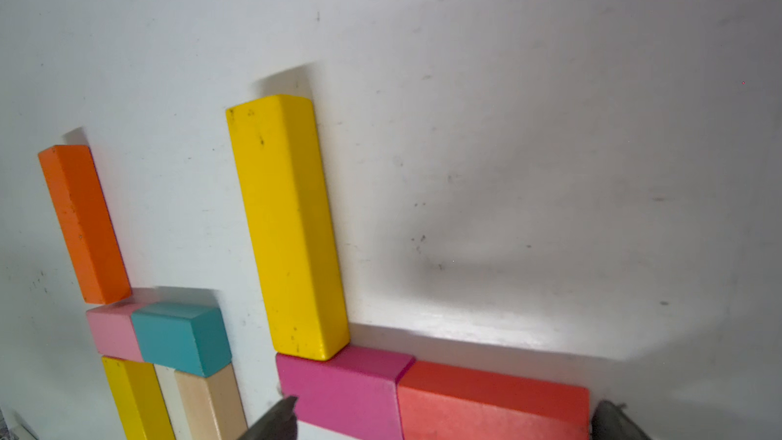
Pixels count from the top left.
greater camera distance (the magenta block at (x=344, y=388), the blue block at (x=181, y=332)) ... blue block
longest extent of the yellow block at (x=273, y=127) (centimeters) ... 9
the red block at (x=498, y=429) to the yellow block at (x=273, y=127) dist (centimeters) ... 12
